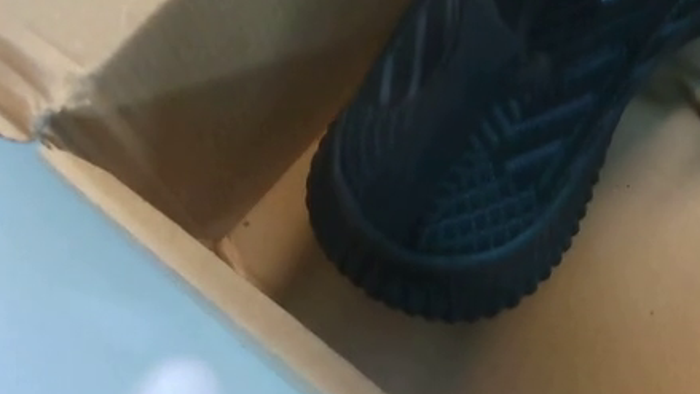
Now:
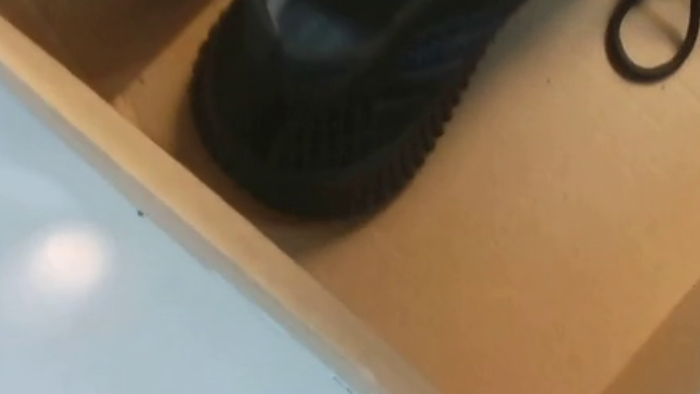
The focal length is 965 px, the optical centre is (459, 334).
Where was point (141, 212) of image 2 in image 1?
[242, 341]
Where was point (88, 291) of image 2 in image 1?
out of view
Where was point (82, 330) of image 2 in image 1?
out of view
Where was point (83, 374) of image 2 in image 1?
out of view
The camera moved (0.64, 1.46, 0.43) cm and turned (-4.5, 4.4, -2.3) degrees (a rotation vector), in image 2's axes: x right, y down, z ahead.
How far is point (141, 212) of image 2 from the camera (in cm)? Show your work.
Match in image 1: (242, 341)
Lens distortion: small
With the camera's turn undone = (242, 341) rotated by (4.5, -4.4, 2.3) degrees = (163, 254)
Parallax in y = 254 − 212 = 42 px
Pixels from centre = 254 − 334 = -80 px
Depth = (focal length × move down − pixels from centre × move ahead) ÷ parallax = (965 × 1.46 − (-80) × 0.43) ÷ 42 = (1408.9 − (-34.4)) ÷ 42 = 1443.3 ÷ 42 = 34.4 cm
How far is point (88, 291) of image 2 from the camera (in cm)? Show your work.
Match in image 1: out of view, so can't triangulate
Estimated depth ≈ 34.9 cm
